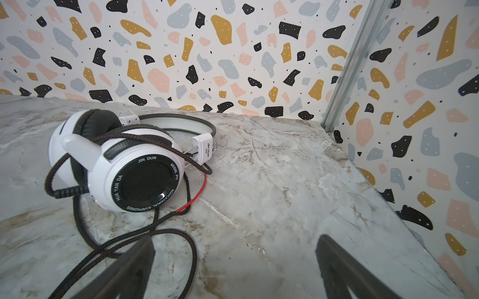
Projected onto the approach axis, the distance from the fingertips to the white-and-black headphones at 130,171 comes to 8cm.
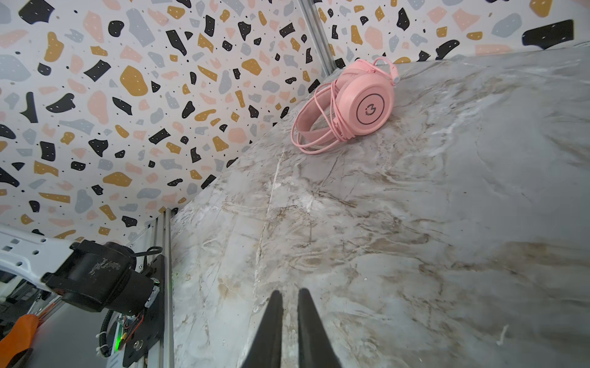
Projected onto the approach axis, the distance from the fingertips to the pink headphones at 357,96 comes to 30cm.
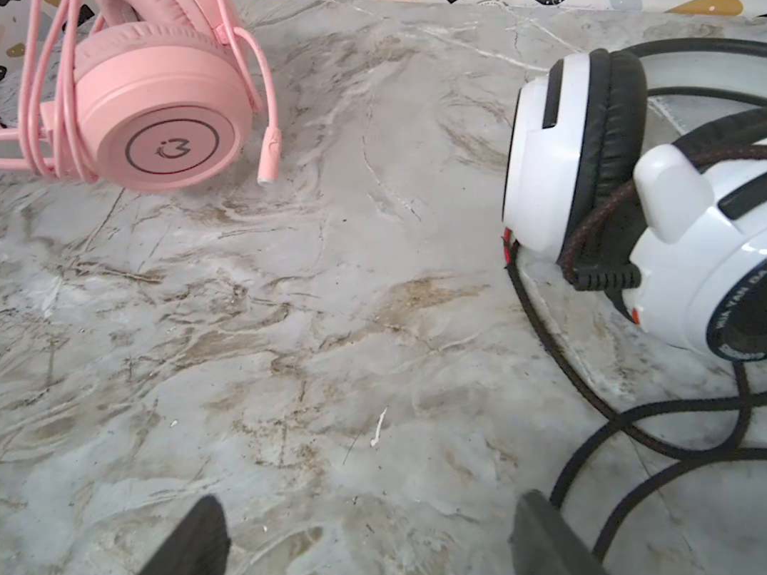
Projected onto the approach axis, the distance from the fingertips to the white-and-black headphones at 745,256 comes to 8cm.
